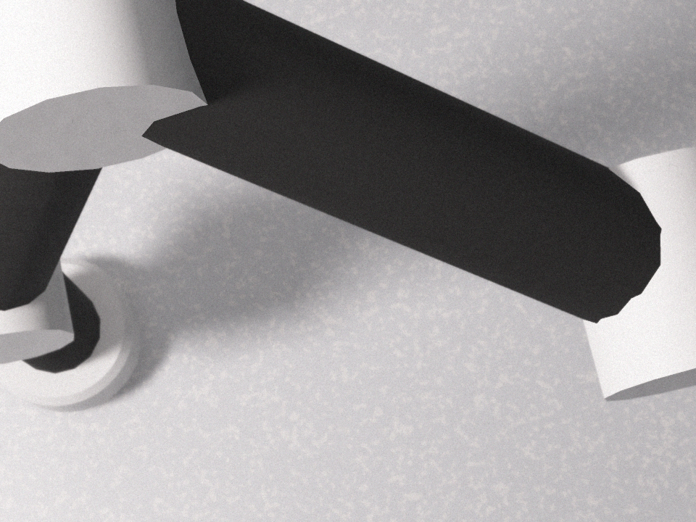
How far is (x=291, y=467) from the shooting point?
73.9 cm

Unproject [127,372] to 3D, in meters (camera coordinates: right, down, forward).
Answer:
(-0.116, 0.059, 0.736)

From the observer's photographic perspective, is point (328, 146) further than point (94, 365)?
No

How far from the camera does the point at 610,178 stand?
0.41 metres

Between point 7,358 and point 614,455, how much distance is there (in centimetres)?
32.2

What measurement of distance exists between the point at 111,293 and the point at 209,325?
60mm

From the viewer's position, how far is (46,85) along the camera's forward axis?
339mm

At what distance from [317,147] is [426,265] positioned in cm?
39.1

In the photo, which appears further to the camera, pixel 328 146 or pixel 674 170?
pixel 674 170

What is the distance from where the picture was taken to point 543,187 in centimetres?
39.8

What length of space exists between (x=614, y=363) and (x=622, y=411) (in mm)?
333

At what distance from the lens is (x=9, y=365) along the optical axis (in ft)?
2.35

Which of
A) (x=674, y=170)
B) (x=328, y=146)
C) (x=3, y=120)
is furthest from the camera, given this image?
(x=674, y=170)

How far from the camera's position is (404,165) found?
1.258 feet

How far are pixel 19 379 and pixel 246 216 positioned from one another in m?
0.15

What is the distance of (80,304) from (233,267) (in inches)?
4.50

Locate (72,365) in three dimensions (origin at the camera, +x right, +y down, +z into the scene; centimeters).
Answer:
(-14.0, 5.3, 70.8)

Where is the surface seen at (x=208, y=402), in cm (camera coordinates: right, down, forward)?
(-7.5, 7.5, 74.7)

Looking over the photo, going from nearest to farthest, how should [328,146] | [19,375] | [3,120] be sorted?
[3,120], [328,146], [19,375]

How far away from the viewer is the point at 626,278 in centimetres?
41.0

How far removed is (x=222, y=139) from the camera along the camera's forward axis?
37.3 cm

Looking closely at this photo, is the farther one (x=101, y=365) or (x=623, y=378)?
(x=101, y=365)

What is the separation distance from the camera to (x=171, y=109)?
36.3 cm
